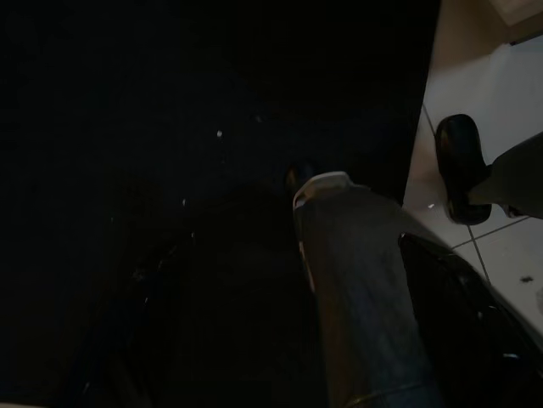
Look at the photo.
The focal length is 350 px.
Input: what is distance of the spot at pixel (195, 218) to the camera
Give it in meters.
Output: roughly 0.624 meters
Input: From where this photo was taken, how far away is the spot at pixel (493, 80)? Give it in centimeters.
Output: roughly 61.7 centimeters
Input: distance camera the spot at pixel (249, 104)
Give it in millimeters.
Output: roughly 602 millimeters
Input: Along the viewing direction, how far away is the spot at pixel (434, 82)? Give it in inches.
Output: roughly 24.4 inches
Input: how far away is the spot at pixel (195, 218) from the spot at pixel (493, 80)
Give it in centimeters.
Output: roughly 58.4 centimeters
